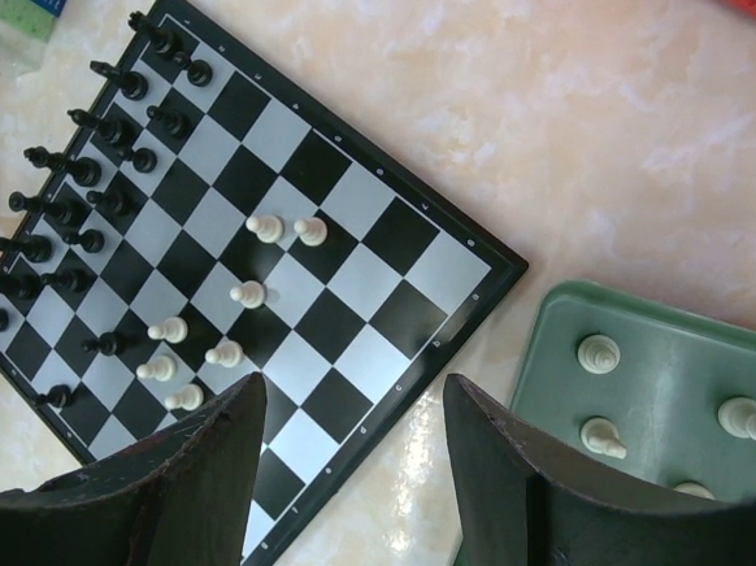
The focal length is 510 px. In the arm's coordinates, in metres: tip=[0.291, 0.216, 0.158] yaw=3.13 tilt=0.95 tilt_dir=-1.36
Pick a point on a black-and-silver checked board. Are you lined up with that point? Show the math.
Black-and-silver checked board: at (369, 310)
Going straight down, the gripper lands at: (429, 365)
Error right in the image ~ -0.032 m
Error up in the image ~ 0.029 m
Image right, in the arm's axes = (cos(yaw), sin(yaw)) = (cos(3.13), sin(3.13)) = (-1.000, 0.012)
Image up, in the arm's axes = (-sin(yaw), cos(yaw)) = (-0.012, -1.000)
Move = error right * image right + error up * image up = -0.032 * (-1.000, 0.012) + 0.029 * (-0.012, -1.000) = (0.032, -0.029) m
New position = tip + move = (0.291, 0.216) + (0.032, -0.029) = (0.323, 0.187) m
Length of the move = sqrt(0.032**2 + (-0.029)**2) = 0.043 m
Lined up (within 0.02 m)? 0.043 >= 0.02, so no
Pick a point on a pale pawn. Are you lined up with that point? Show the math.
Pale pawn: at (268, 227)
Going straight down, the gripper lands at: (429, 365)
Error right in the image ~ -0.089 m
Error up in the image ~ 0.076 m
Image right, in the arm's axes = (cos(yaw), sin(yaw)) = (cos(3.13), sin(3.13)) = (-1.000, 0.012)
Image up, in the arm's axes = (-sin(yaw), cos(yaw)) = (-0.012, -1.000)
Move = error right * image right + error up * image up = -0.089 * (-1.000, 0.012) + 0.076 * (-0.012, -1.000) = (0.088, -0.077) m
New position = tip + move = (0.291, 0.216) + (0.088, -0.077) = (0.379, 0.139) m
Length of the move = sqrt(0.088**2 + (-0.077)**2) = 0.117 m
Lined up (within 0.02 m)? 0.117 >= 0.02, so no
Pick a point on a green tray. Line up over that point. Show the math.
Green tray: at (686, 362)
Going straight down, the gripper lands at: (429, 365)
Error right in the image ~ 0.125 m
Error up in the image ~ 0.002 m
Image right, in the arm's axes = (cos(yaw), sin(yaw)) = (cos(3.13), sin(3.13)) = (-1.000, 0.012)
Image up, in the arm's axes = (-sin(yaw), cos(yaw)) = (-0.012, -1.000)
Move = error right * image right + error up * image up = 0.125 * (-1.000, 0.012) + 0.002 * (-0.012, -1.000) = (-0.125, -0.001) m
New position = tip + move = (0.291, 0.216) + (-0.125, -0.001) = (0.166, 0.215) m
Length of the move = sqrt((-0.125)**2 + (-0.001)**2) = 0.125 m
Lined up to begin with (within 0.02 m)? 0.125 >= 0.02, so no
